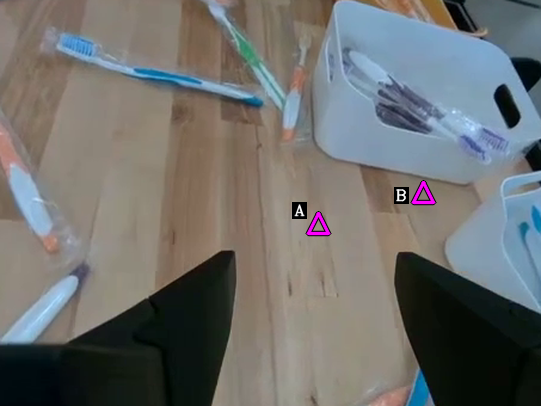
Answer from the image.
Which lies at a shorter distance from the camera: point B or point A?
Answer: point A
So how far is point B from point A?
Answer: approx. 4.8 in
